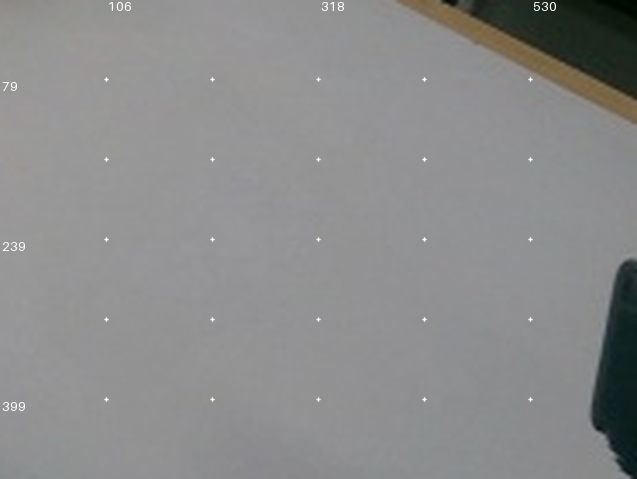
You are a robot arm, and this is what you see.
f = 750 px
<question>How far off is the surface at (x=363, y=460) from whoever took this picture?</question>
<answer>7.7 inches</answer>
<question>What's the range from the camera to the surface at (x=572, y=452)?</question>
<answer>9.0 inches</answer>
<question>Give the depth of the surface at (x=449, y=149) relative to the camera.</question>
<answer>13.2 inches</answer>
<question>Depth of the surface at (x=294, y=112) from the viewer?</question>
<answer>12.3 inches</answer>
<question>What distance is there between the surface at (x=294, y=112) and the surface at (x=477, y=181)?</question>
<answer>3.2 inches</answer>
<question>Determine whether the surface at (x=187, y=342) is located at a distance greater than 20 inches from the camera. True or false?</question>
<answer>false</answer>
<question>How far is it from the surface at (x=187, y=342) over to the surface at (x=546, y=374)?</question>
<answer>4.6 inches</answer>
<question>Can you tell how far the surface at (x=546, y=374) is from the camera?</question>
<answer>9.8 inches</answer>
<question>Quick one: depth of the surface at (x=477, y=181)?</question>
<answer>12.8 inches</answer>
